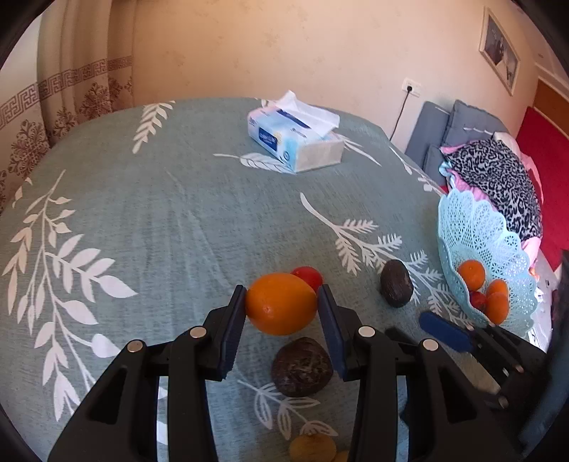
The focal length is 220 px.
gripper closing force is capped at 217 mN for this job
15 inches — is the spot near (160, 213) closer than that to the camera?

yes

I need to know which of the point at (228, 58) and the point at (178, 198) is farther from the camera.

Out of the point at (228, 58) and the point at (178, 198), the one further from the camera is the point at (228, 58).

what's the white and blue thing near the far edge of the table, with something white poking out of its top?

a box of tissues

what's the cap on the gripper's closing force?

the closing force is capped at 217 mN.

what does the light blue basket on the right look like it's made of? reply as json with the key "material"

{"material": "plastic"}

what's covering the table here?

the table is covered with a grey-green cloth that has a pale leaf pattern.

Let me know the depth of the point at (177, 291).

Along the camera's viewing axis, the point at (177, 291) is 5.9 inches out.

